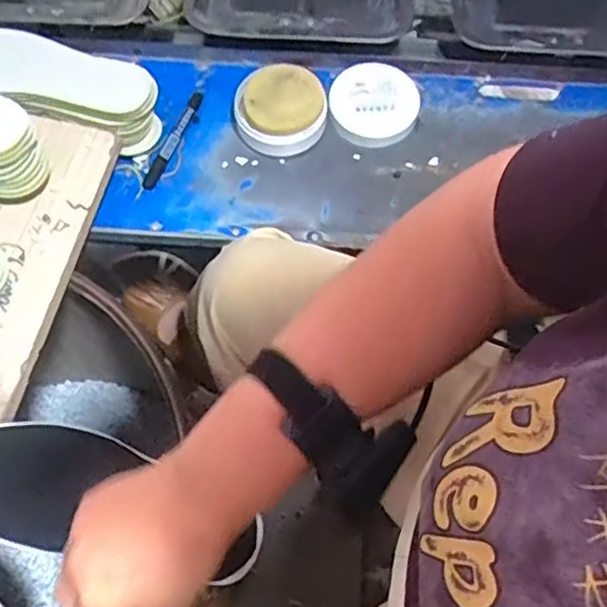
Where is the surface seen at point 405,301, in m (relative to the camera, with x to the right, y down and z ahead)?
(0.062, -0.001, 0.395)

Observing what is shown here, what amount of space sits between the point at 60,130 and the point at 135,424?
48.5 centimetres

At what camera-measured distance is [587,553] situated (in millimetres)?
224

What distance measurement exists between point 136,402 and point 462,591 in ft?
2.71

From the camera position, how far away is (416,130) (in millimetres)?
788

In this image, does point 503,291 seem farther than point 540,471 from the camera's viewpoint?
Yes

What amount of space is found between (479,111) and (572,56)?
0.395 ft

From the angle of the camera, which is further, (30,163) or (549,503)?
(30,163)

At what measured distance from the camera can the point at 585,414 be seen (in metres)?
0.24

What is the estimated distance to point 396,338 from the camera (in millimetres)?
407

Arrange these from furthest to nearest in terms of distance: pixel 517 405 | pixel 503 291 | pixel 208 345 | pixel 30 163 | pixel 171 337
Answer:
pixel 171 337 > pixel 208 345 > pixel 30 163 > pixel 503 291 > pixel 517 405

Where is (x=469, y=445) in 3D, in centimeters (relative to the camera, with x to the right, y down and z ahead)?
(7.3, 6.3, 28.7)

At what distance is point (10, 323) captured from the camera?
0.60 m

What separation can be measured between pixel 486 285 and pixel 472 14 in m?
0.61

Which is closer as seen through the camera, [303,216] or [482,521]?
[482,521]

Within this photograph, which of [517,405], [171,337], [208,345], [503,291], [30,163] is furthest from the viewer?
[171,337]

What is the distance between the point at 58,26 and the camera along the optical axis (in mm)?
798

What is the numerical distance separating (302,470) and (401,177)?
48.3cm

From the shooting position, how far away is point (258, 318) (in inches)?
25.37

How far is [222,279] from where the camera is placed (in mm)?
635

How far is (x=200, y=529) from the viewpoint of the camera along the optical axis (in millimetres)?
359

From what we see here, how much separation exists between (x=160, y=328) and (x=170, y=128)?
40.1 cm

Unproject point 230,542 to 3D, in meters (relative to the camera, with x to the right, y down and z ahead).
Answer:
(-0.041, 0.135, 0.366)
